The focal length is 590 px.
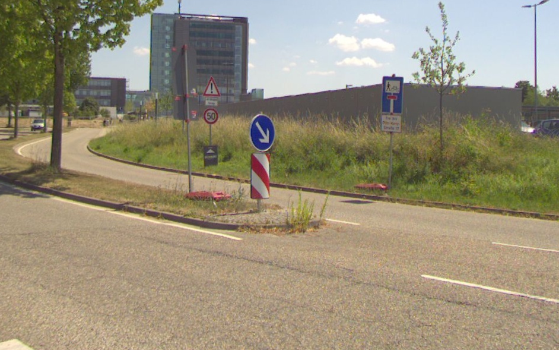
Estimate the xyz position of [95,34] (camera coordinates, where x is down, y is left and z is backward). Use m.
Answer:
(-3.33, 4.51, -13.96)

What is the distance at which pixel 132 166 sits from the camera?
22.8 meters

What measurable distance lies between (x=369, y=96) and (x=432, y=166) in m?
7.24

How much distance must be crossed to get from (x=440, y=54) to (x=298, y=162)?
529 cm

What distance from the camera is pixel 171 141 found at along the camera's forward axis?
2950 centimetres

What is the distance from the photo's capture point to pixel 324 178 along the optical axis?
56.9 feet

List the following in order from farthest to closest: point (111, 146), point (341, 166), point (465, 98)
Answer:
point (111, 146), point (465, 98), point (341, 166)

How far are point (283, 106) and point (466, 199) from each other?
20381 millimetres

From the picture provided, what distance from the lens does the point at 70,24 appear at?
50.3 feet

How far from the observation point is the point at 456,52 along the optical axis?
1647cm

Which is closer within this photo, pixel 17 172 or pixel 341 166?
pixel 17 172

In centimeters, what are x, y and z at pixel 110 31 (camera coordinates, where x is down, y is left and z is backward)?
(-347, 424, -1431)

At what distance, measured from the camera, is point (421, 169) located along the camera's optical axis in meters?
16.2

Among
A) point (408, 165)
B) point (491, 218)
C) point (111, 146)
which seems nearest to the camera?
point (491, 218)

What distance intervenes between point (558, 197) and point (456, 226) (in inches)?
163

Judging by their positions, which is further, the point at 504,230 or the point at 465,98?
the point at 465,98

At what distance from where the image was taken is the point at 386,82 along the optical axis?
15056 mm

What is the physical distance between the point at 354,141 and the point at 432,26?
432 centimetres

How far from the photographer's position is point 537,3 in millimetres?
46081

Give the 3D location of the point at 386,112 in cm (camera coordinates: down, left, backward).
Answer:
(-156, -270, -1518)

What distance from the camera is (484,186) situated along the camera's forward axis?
15.0m

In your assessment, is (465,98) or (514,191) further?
(465,98)

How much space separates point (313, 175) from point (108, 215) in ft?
29.3
